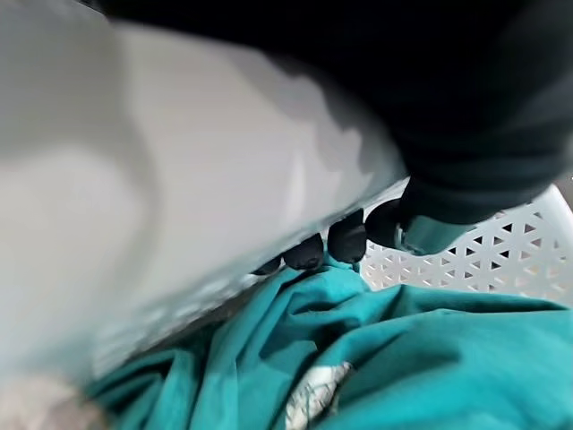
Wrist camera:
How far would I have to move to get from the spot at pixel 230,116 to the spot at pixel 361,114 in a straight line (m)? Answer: Approx. 0.03 meters
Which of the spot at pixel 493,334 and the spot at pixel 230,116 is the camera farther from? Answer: The spot at pixel 493,334
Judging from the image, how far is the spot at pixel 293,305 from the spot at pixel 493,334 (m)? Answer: Approx. 0.07 meters
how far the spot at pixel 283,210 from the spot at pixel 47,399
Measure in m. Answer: Approx. 0.07 meters
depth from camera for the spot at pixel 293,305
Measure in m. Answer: Approx. 0.12 meters
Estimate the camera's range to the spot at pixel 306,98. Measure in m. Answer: Approx. 0.06 meters
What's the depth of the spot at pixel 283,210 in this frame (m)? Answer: Approx. 0.06 meters
